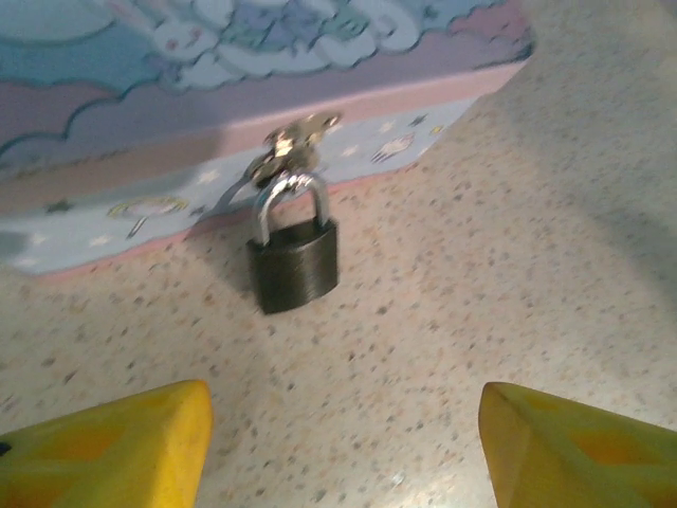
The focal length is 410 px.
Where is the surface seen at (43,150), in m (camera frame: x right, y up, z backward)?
(-0.054, 0.019, -0.075)

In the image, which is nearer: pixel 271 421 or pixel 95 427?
pixel 95 427

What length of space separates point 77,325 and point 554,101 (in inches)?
10.56

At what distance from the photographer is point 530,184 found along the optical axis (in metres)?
0.22

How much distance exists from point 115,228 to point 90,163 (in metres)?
0.04

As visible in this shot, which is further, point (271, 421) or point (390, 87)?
point (271, 421)

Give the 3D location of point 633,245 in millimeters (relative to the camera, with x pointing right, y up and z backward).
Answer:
(166, 5, -230)

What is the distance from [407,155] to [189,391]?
12.7 centimetres

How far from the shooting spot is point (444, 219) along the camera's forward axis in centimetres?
19.2

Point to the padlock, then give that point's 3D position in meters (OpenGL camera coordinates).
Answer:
(293, 265), at (-0.015, -0.004, -0.135)

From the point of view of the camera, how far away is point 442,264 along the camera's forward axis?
0.18 m

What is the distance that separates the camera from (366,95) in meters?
0.10

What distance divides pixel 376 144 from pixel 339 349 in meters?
0.08

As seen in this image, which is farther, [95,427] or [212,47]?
[212,47]

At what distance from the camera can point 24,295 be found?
0.425 ft

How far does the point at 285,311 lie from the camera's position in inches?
5.72

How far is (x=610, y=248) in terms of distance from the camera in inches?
8.81

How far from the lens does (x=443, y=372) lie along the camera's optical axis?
0.555 ft
